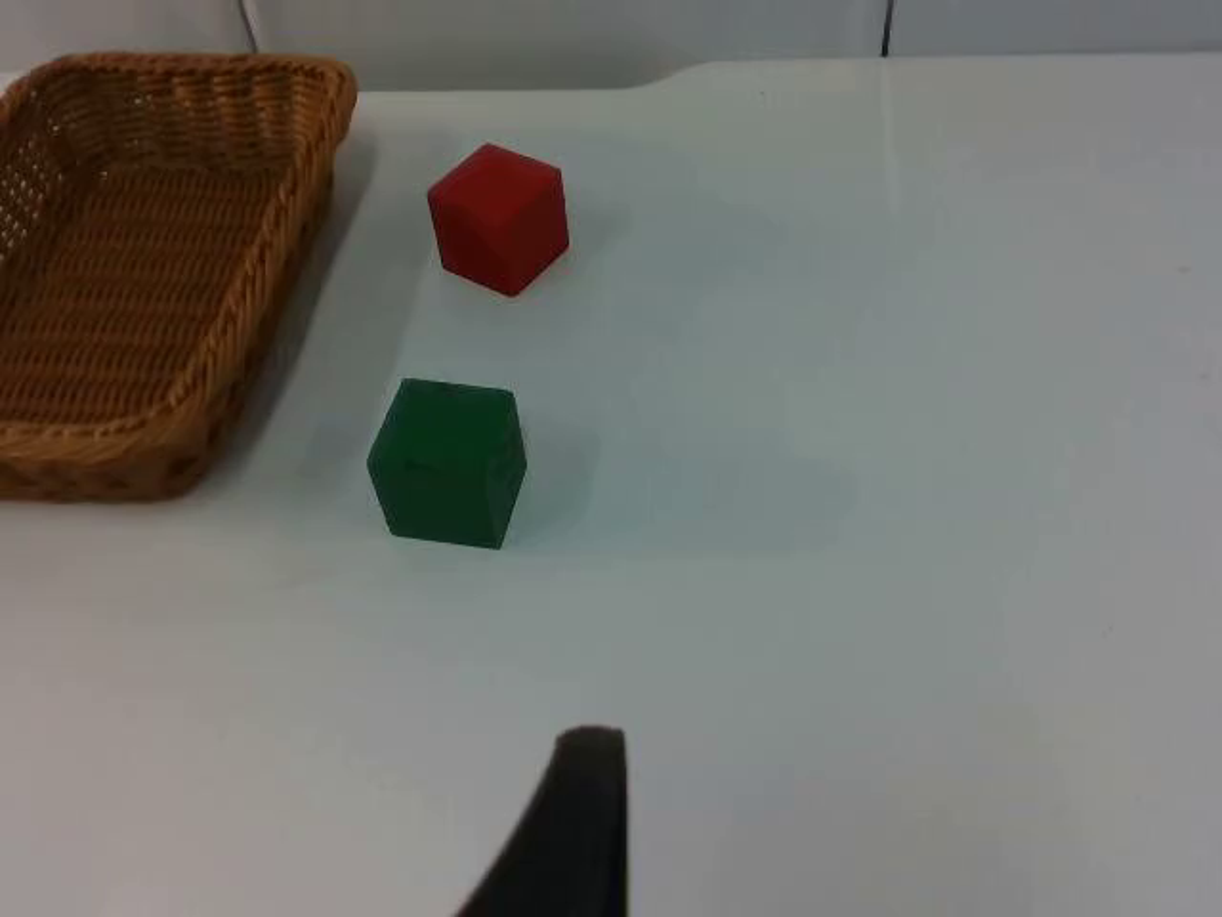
If the wicker basket located at (167, 176) were knocked straight sideways toward the closer of the photo's left and right edges, which edge would it head for, left or right? Format: JSON -> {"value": "left"}
In top-left-origin pixel coordinates, is the y of the green cube located at (447, 457) minus the y of the red cube located at (499, 209) negative or positive? Format: JSON -> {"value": "positive"}
In image coordinates where y increases downward, which object has the smaller y value: the green cube located at (447, 457) or the red cube located at (499, 209)? Format: JSON -> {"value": "the red cube"}
